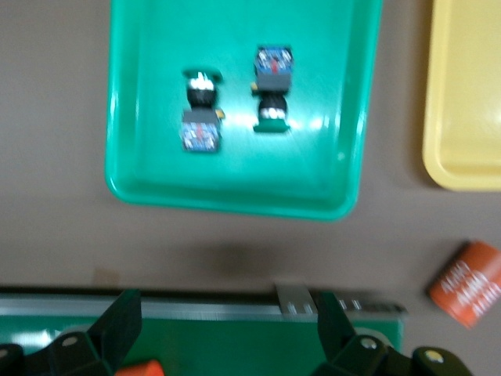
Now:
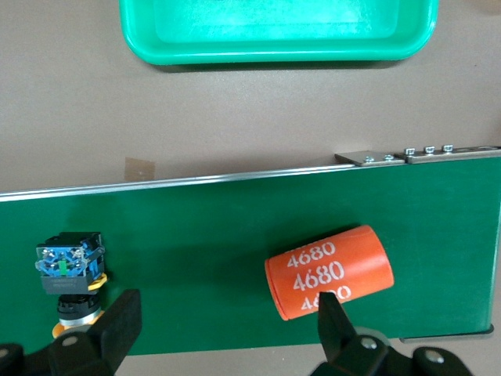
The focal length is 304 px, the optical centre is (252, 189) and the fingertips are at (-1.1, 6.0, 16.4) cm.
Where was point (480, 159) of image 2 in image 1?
[381, 321]
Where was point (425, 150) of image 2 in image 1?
[339, 304]
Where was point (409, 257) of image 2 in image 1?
out of view
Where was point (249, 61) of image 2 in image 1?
[209, 208]
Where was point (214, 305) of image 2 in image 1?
out of view
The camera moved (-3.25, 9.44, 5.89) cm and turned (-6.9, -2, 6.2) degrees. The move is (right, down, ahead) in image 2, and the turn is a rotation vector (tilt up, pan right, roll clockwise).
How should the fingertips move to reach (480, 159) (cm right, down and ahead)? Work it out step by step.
Same point in image 1: (381, 321)
Lens distortion: small
Without the rotation = (381, 321) rotated by (6.9, 2, -6.2) degrees = (399, 267)
Shift in y = 267 - 159 = 108 px
Pixels from centre = 267 - 189 = 78 px
Depth = (focal length * move down - pixels from centre * move ahead) / shift = (304 * 9.44 - 78 * 5.89) / 108 = (2869.76 - 459.42) / 108 = 2410.34 / 108 = 22.3 cm
Right of the camera ~ 16.9 cm
Down from the camera ~ -2.2 cm
From the fingertips = (right, down, depth) - fingertips = (16.9, -2.2, 22.3) - (-1.1, 6.0, 16.4) = (18.0, -8.2, 5.9) cm
Is that point where the fingertips would close? no
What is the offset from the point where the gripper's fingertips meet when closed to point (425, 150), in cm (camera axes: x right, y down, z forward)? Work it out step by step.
Same point in image 1: (339, 304)
Lens distortion: small
Without the rotation = (339, 304) rotated by (6.9, 2, -6.2) degrees = (357, 255)
Shift in y = 255 - 150 = 105 px
Pixels from centre = 255 - 189 = 66 px
Depth = (focal length * move down - pixels from centre * move ahead) / shift = (304 * 9.44 - 66 * 5.89) / 105 = (2869.76 - 388.74) / 105 = 2481.02 / 105 = 23.6 cm
Right of the camera ~ 13.6 cm
Down from the camera ~ -3.0 cm
From the fingertips = (right, down, depth) - fingertips = (13.6, -3.0, 23.6) - (-1.1, 6.0, 16.4) = (14.7, -9.0, 7.2) cm
Is that point where the fingertips would close? no
